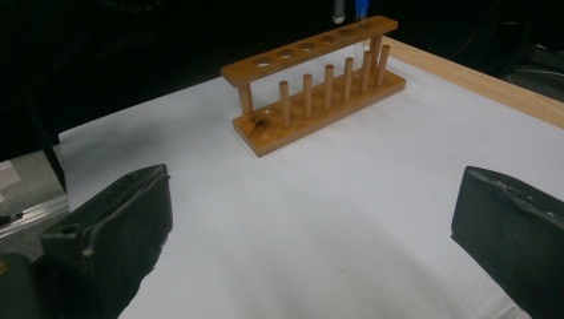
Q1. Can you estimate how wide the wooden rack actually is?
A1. 0.103 m.

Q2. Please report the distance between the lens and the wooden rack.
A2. 0.348 m.

